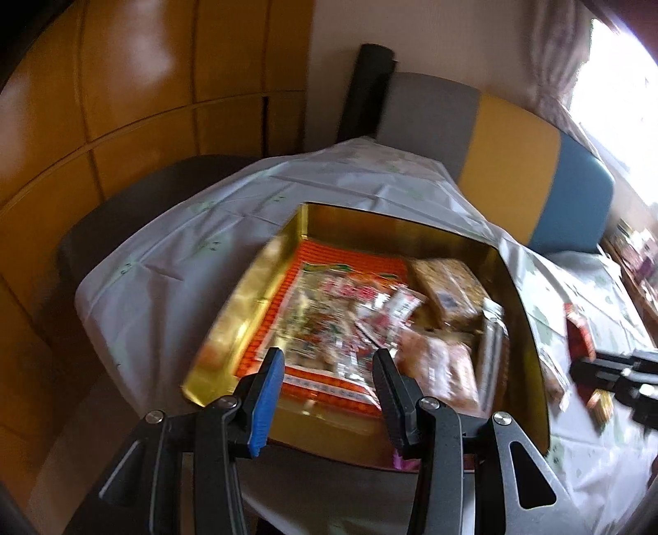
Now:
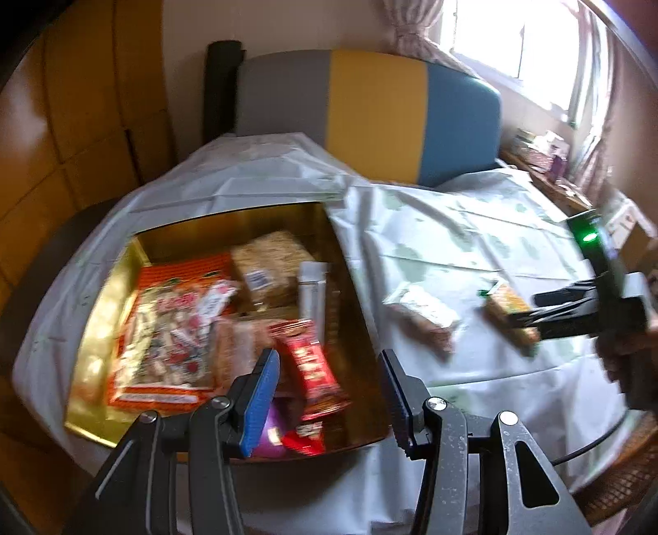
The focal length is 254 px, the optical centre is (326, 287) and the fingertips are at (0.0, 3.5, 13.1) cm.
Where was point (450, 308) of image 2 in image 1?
[564, 373]
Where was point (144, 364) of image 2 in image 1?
[313, 346]
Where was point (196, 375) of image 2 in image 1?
[373, 375]
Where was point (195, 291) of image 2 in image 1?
[376, 287]
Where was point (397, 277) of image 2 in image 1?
[537, 337]
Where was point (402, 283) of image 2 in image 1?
[539, 343]
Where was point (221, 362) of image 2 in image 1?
[417, 370]
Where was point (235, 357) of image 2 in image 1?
[433, 369]
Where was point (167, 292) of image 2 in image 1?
[338, 277]
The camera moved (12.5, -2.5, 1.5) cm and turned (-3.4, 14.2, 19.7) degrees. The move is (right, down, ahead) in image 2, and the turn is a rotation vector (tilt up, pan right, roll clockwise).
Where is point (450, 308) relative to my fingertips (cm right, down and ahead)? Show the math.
In image 1: (564, 373)
Lens distortion: too large to triangulate
Depth ≈ 26.7 cm
Right of the camera ≈ 14.2 cm
Down from the camera ≈ 2.3 cm
Offset = (right, down, depth) - fingertips = (14.2, 2.3, 26.7) - (0.0, 3.5, 13.1) = (14.2, -1.2, 13.6) cm
Would the fingertips close on that exact spot? no
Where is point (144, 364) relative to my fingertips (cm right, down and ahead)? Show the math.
In image 1: (313, 346)
Lens distortion: too large to triangulate
Depth ≈ 18.8 cm
Right of the camera ≈ -17.4 cm
Down from the camera ≈ 7.3 cm
Offset = (right, down, depth) - fingertips = (-17.4, 7.3, 18.8) - (0.0, 3.5, 13.1) = (-17.4, 3.8, 5.7) cm
Would the fingertips close on that exact spot? no
